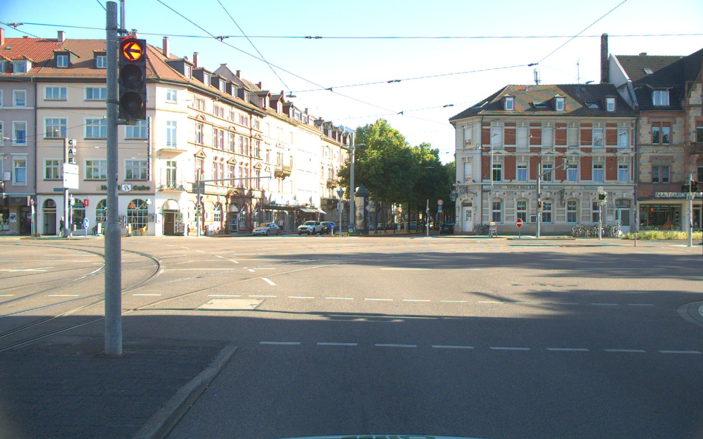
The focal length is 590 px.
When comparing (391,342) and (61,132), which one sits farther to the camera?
(61,132)

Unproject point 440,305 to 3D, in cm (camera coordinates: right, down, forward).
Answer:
(142, 146, 1008)

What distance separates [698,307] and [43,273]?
14685 mm

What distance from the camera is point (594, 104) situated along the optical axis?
59599 millimetres

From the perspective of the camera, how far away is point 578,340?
295 inches

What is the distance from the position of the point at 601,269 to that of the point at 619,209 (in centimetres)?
4515

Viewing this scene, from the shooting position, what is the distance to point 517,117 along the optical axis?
57.8 meters

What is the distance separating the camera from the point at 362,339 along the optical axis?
7311 mm

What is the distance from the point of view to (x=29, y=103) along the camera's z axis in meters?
57.1

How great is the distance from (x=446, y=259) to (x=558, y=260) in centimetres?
390

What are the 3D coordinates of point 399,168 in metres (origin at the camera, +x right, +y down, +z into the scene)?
(4.93, -5.31, 69.52)

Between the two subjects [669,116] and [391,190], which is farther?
[391,190]

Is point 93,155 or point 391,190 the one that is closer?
point 93,155

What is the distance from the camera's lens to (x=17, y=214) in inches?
2243

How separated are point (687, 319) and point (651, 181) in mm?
54601

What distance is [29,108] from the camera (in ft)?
187

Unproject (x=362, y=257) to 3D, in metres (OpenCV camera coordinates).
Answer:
(0.18, 1.39, 20.57)

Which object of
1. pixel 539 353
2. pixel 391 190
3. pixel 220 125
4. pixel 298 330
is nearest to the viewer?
pixel 539 353

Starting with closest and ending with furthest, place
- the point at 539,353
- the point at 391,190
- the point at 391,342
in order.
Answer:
1. the point at 539,353
2. the point at 391,342
3. the point at 391,190

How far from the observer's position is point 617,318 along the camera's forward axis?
30.5ft

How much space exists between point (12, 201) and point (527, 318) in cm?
5830

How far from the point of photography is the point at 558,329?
8.26 metres

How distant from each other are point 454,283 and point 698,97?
55280 millimetres
